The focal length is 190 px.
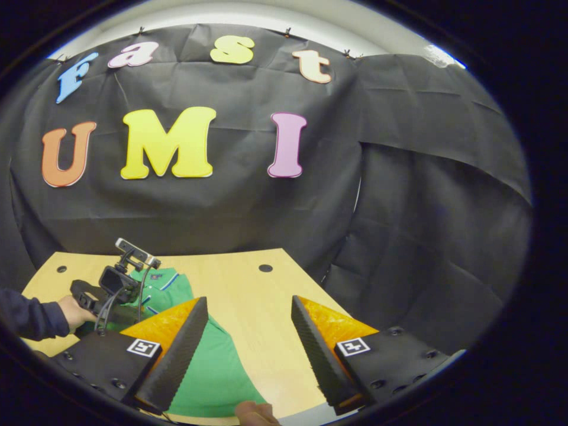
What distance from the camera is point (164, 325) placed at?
0.080m

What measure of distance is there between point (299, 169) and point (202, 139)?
413 mm

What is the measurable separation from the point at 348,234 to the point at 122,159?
1.108 metres

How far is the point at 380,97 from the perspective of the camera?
697mm

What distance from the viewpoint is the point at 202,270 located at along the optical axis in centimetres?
61.8

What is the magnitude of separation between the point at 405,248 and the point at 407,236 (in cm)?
6.4

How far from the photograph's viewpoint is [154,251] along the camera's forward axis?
0.630 meters

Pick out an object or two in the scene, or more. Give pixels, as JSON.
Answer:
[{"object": "shirt", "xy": [217, 373]}, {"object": "dark sleeve", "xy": [31, 316]}]

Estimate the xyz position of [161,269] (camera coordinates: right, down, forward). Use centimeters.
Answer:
(-42.7, 23.2, 54.8)

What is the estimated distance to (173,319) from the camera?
0.090 metres

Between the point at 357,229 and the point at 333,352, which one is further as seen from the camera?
the point at 357,229

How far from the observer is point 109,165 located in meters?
0.451

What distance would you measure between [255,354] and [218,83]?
994 millimetres

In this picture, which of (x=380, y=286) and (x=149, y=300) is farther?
(x=380, y=286)

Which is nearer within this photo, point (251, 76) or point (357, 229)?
point (251, 76)

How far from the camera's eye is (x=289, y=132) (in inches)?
28.01

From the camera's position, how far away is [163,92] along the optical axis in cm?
46.6

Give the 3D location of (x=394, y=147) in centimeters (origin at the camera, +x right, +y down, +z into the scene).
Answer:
(53.2, -34.1, 72.5)
